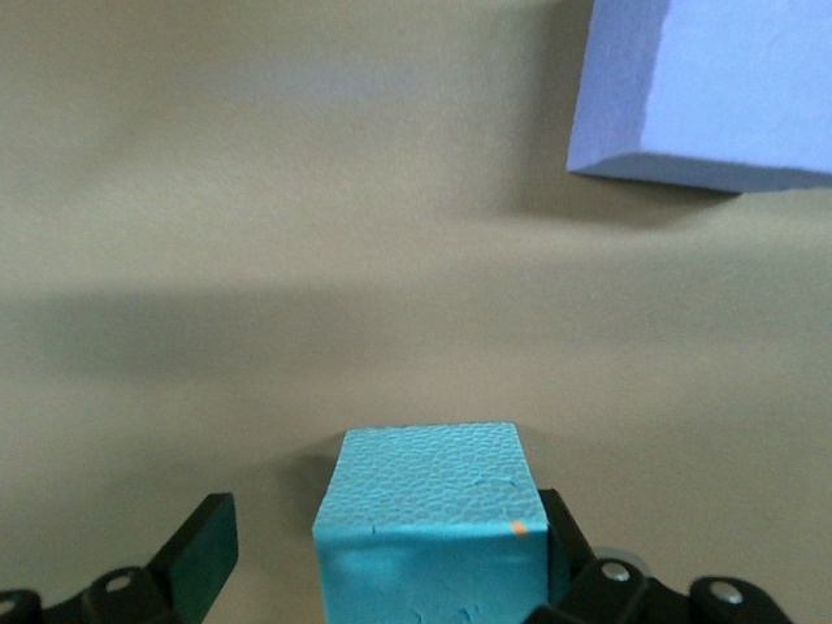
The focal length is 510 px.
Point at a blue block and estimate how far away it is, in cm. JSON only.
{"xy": [432, 525], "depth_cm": 12.1}
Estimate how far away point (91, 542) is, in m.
0.191
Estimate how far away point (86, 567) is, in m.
0.193
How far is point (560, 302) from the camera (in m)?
0.170
